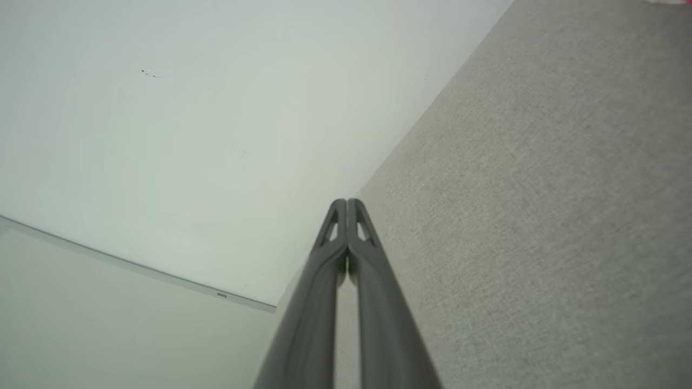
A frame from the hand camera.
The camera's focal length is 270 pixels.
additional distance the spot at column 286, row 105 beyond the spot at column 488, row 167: 37.7 centimetres.
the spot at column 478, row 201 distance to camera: 21.9 centimetres.
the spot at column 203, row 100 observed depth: 60.9 centimetres.
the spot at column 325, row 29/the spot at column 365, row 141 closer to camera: The spot at column 325, row 29.
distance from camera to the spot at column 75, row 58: 56.3 centimetres.
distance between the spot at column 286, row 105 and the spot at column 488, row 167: 49.0 centimetres.
